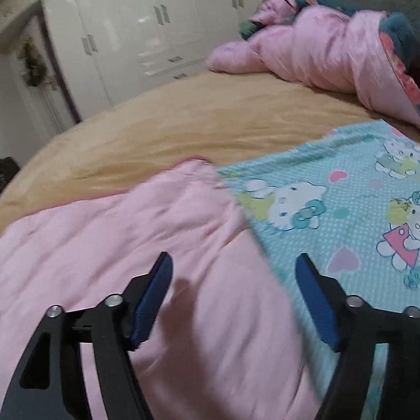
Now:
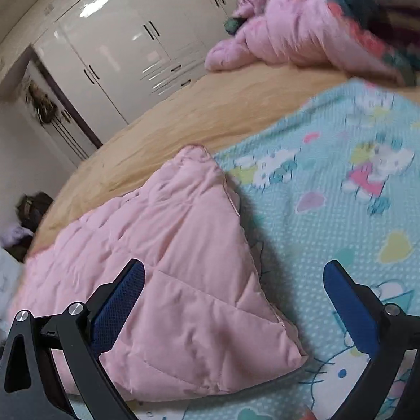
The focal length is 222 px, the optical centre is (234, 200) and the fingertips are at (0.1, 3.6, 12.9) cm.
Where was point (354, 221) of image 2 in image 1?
[390, 292]
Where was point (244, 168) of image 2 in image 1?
[256, 196]
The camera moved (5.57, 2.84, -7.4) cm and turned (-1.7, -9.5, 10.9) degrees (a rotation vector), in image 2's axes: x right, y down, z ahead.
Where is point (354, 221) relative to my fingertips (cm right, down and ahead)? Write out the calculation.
Match in image 1: (390, 292)
Lens distortion: too large to triangulate
Depth by eye: about 19.9 cm
Right of the camera: about 12.0 cm
Down from the camera: about 2.0 cm
Offset = (right, down, depth) - fingertips = (12.0, 2.0, 19.9) - (0.1, 3.6, 12.9) = (11.9, -1.6, 7.0) cm
If I closed now, would that point be between the fingertips? no
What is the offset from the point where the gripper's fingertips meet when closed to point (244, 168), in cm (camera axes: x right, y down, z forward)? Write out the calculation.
Match in image 1: (256, 196)
Lens distortion: small
Without the rotation = (256, 196) rotated by (1.7, 9.5, -10.9) degrees = (292, 181)
Disparity in x = 292 - 244 = 48 px
Pixels from centre = 292 - 234 = 58 px
Depth = (focal length * move right - pixels from centre * move ahead) / disparity = (222 * 5.57 - 58 * (-7.4)) / 48 = (1236.54 - (-429.2)) / 48 = 1665.74 / 48 = 34.7 cm
Right of the camera = (x - centre x) * depth / focal length = (244 - 234) * 34.7 / 222 = 1.6 cm
Down from the camera = (y - centre y) * depth / focal length = (168 - 200) * 34.7 / 222 = -5.0 cm
Offset = (right, down, depth) - fingertips = (1.6, -5.0, 34.7) - (0.1, 3.6, 12.9) = (1.5, -8.6, 21.8) cm
If I closed now, would that point be between the fingertips? no
